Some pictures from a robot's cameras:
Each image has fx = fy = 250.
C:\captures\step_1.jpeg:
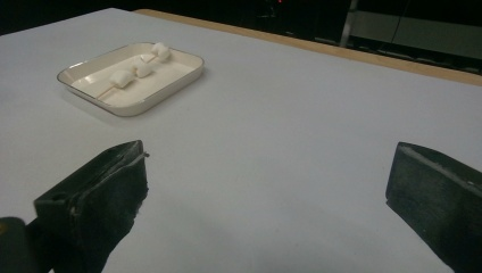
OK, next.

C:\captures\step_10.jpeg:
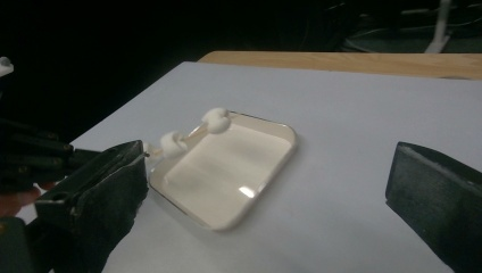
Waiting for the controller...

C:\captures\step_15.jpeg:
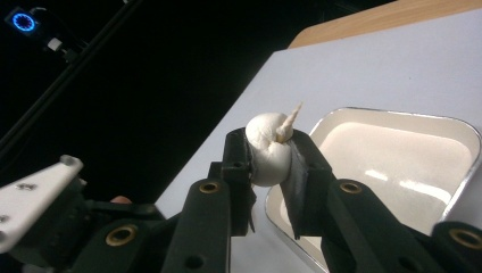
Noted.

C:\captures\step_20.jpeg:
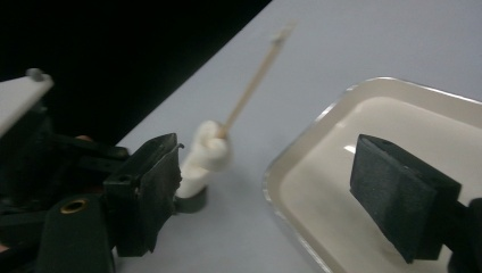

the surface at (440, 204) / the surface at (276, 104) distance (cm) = 23.9
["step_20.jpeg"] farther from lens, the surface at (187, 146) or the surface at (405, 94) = surface at (187, 146)
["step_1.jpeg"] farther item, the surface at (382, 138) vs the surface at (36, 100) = surface at (36, 100)
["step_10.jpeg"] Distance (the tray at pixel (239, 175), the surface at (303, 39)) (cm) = 143.2
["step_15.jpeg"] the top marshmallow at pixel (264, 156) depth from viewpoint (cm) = 9.6
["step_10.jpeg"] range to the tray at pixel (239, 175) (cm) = 28.5
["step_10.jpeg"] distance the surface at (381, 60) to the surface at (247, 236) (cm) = 35.3
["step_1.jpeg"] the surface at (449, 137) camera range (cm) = 25.0
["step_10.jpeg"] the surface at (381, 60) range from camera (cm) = 39.8
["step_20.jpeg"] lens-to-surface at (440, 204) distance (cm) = 6.3
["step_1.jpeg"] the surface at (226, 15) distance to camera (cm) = 152.0
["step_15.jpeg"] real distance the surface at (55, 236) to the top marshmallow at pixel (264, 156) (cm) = 14.3
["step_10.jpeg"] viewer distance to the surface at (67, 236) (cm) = 5.6
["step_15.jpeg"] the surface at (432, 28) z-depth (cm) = 28.1
